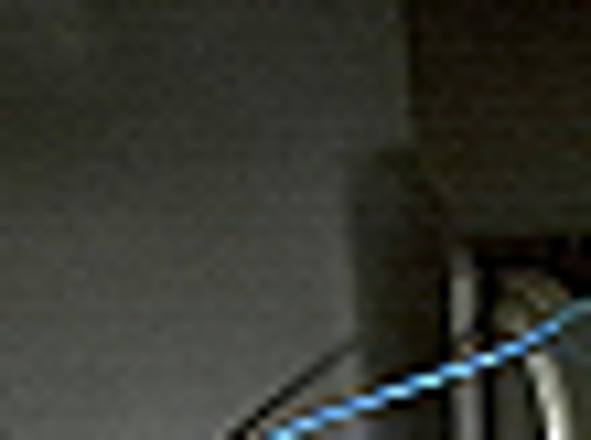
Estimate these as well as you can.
At what distance from the camera does the surface at 402,80 appear?
Answer:
0.429 meters.
Range to the surface at 112,252?
Answer:
0.399 meters.
depth from camera for the surface at 48,26
Answer:
0.403 meters.
The surface at 112,252 and the surface at 392,380: distance?
Answer:
0.125 meters.
I need to know if the surface at 413,123 is closer than 0.6 meters to the camera. Answer yes or no.
Answer:
Yes.
Tell me the distance from the camera to the surface at 392,380.
Answer:
0.406 meters.
i need the depth for the surface at 274,155
Answer:
0.414 meters.
